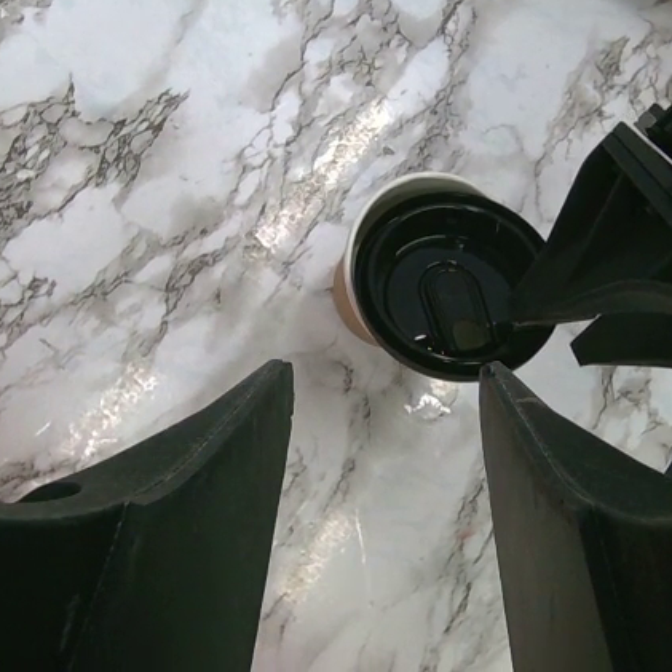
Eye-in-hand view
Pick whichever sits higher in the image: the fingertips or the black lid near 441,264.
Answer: the black lid near 441,264
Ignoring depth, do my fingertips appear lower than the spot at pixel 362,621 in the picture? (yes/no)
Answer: no
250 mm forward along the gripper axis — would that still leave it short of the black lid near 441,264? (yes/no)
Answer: no
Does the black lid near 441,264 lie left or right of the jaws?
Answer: right
